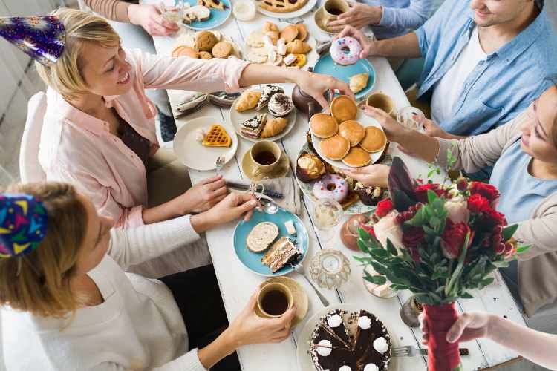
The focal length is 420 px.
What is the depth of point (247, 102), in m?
1.788
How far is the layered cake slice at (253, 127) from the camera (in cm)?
171.7
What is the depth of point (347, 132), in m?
1.552
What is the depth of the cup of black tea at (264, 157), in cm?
162.3
